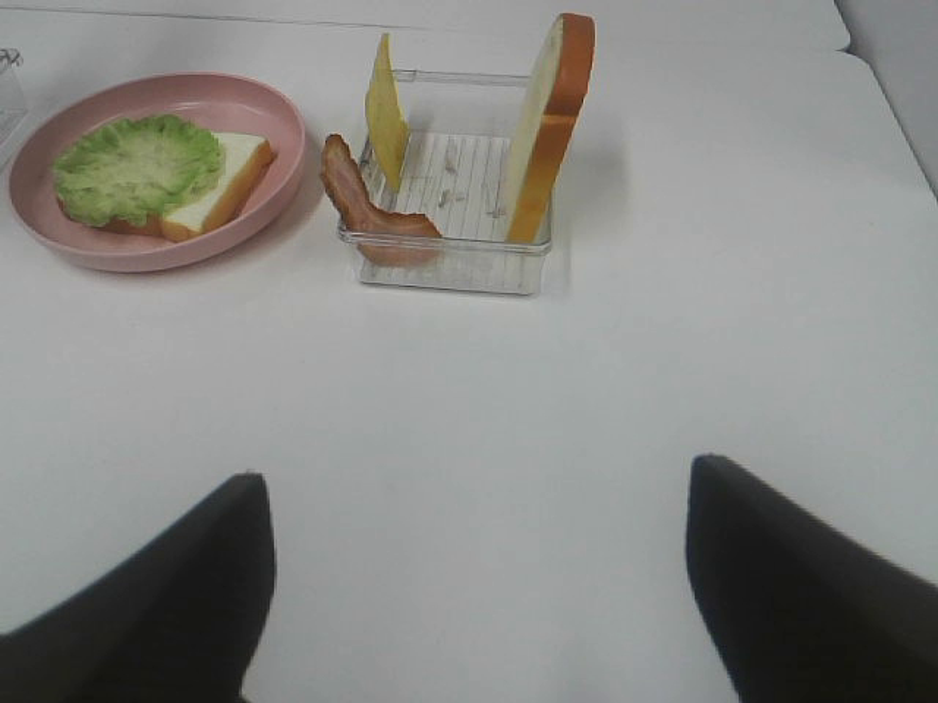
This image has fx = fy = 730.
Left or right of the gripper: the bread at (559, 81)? right
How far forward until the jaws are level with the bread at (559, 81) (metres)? 0.332 metres
